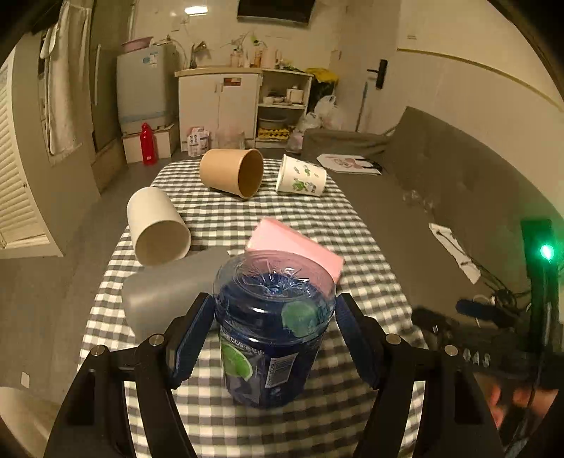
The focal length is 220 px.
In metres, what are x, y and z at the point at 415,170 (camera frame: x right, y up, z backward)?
(0.733, 0.367, -0.909)

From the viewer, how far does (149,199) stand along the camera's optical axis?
23.1 cm

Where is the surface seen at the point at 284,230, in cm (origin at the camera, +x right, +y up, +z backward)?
(1.1, 1.0, -21.8)

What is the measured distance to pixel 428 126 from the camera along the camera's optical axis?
799 millimetres

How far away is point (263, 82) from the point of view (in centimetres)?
169.0

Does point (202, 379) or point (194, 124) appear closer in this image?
point (202, 379)

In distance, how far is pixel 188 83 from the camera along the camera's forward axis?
1380 millimetres

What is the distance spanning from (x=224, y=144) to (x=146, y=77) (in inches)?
37.40

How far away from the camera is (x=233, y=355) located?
0.337 ft

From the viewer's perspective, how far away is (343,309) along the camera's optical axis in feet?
0.35

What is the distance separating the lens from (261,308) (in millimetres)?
95

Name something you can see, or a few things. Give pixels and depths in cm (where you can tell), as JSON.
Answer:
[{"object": "clear blue plastic cup", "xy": [271, 338]}, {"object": "checked table", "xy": [247, 218], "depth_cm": 33.1}, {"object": "brown paper cup", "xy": [233, 173], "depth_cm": 31.7}, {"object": "patterned white cup", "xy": [300, 176], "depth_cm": 35.8}, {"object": "grey cup", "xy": [169, 292], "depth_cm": 14.9}]

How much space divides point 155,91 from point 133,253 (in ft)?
5.86

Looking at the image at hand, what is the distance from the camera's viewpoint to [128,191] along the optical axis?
126.5cm

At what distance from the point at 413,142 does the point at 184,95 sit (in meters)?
1.78

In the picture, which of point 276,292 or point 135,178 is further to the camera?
point 135,178

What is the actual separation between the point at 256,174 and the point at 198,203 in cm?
11.9

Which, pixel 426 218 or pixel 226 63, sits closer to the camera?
pixel 426 218
